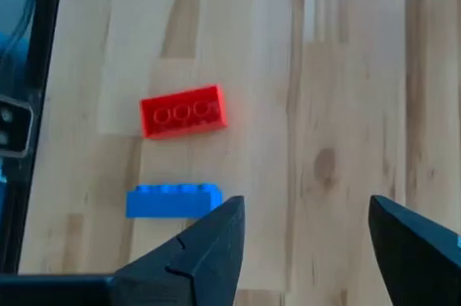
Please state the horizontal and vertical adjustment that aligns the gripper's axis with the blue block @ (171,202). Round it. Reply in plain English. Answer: Aligning the claw with the blue block @ (171,202) in the gripper's own frame takes 9 cm to the left and 6 cm down.
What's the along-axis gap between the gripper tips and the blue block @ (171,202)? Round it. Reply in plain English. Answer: The blue block @ (171,202) lies ahead of the gripper tips, along the gripper axis, by 11 cm.
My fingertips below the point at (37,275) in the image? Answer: No.
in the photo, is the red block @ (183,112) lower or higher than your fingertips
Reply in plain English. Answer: The red block @ (183,112) is higher in the photo.
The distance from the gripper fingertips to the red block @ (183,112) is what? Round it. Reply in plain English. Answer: The red block @ (183,112) lies roughly 17 cm from the fingertips.
